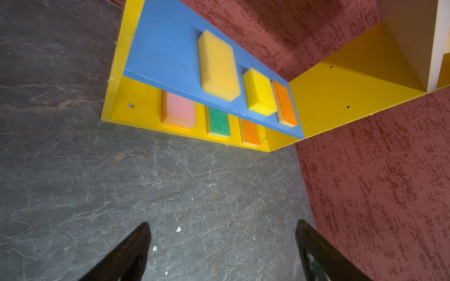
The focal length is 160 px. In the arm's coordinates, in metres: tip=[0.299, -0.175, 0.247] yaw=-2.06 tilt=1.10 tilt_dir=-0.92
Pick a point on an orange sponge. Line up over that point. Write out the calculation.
Orange sponge: at (286, 116)
Where the gripper would land: (127, 230)
Error right in the image ≈ 0.273 m
Error up in the image ≈ 0.239 m
Image right, in the arm's axes = (cos(yaw), sin(yaw)) = (cos(-2.06), sin(-2.06)) = (-0.470, -0.883)
Image up, in the arm's axes = (-sin(yaw), cos(yaw)) = (0.883, -0.470)
Move = error right × image right + error up × image up = 0.273 × (-0.470, -0.883) + 0.239 × (0.883, -0.470) = (0.083, -0.353) m
Goal = tip + move = (0.299, -0.175) + (0.083, -0.353) = (0.382, -0.528) m
Distance to move = √(0.083² + (-0.353)²) = 0.363 m
Already lined up (within 0.02 m)? 0.363 ≥ 0.02, so no
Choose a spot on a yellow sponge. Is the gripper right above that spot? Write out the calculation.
Yellow sponge: at (219, 79)
Where the gripper would land: (127, 230)
Error right in the image ≈ 0.049 m
Error up in the image ≈ 0.206 m
Image right, in the arm's axes = (cos(yaw), sin(yaw)) = (cos(-2.06), sin(-2.06)) = (-0.470, -0.883)
Image up, in the arm's axes = (-sin(yaw), cos(yaw)) = (0.883, -0.470)
Move = error right × image right + error up × image up = 0.049 × (-0.470, -0.883) + 0.206 × (0.883, -0.470) = (0.159, -0.140) m
Goal = tip + move = (0.299, -0.175) + (0.159, -0.140) = (0.458, -0.315) m
Distance to move = √(0.159² + (-0.140)²) = 0.212 m
Lined up (within 0.02 m)? 0.212 ≥ 0.02, so no
